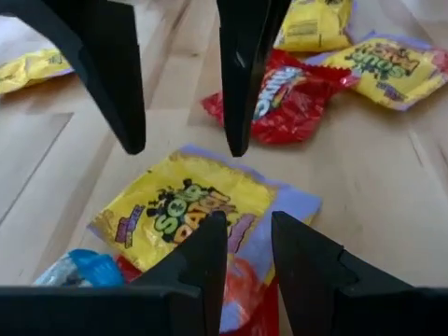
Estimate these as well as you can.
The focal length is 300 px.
With the gripper at the image centre, which of its sides is less likely to bump the yellow Sour Patch packet @ (44, 64), left or right?
Right.
If I nudge the yellow Sour Patch packet @ (44, 64) horizontally to decrease its separation from the gripper, does it move left or right?
Right.
